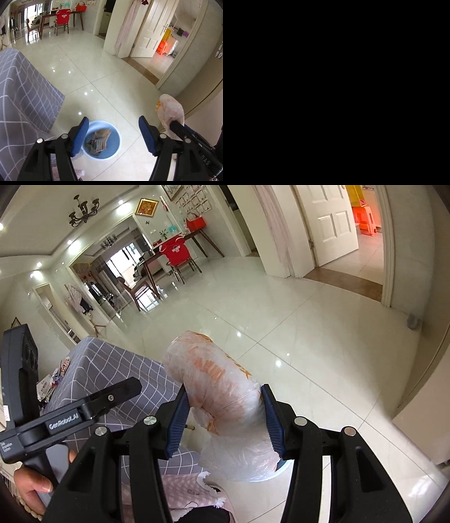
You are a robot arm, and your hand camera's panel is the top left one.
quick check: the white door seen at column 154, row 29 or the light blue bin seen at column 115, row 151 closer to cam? the light blue bin
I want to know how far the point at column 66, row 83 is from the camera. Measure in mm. about 943 mm
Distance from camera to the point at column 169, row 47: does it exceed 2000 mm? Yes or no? yes
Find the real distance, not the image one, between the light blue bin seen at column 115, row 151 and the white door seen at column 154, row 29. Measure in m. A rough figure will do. about 1.98 m
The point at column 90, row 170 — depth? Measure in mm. about 477 mm
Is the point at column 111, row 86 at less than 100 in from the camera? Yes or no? yes
